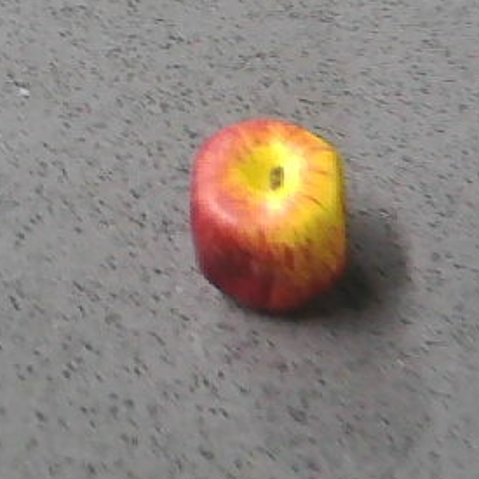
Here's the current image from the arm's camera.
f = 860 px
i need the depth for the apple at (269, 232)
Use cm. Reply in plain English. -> It's about 32.2 cm away.
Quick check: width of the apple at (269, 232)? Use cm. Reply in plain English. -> Maybe 5.9 cm.
